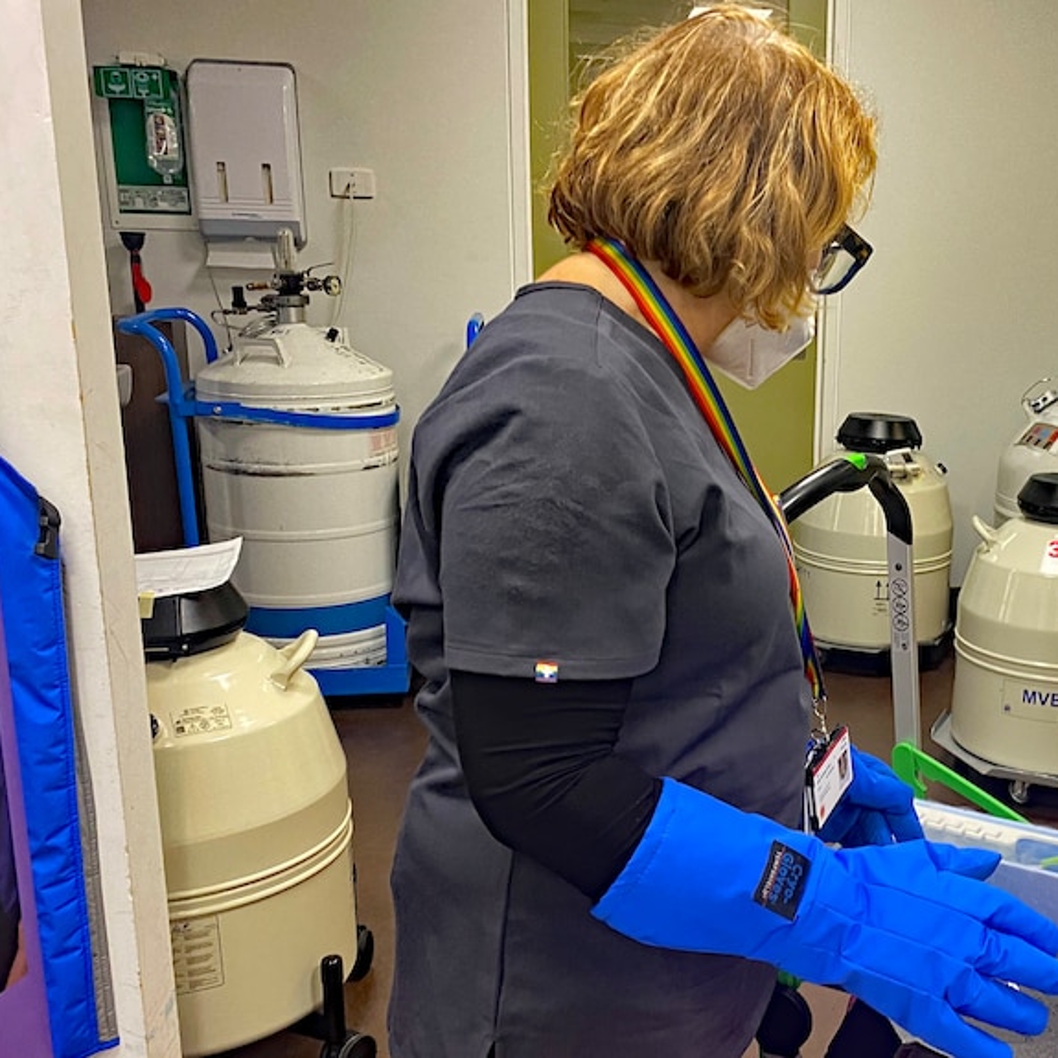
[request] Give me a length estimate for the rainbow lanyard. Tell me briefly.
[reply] Looks like 39 centimetres.
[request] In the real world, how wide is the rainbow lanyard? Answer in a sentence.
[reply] That'd be about 2 centimetres.
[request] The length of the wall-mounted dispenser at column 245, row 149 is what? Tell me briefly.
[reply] About 33 centimetres.
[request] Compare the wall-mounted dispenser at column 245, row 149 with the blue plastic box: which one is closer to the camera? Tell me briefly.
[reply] The blue plastic box, by the look of it.
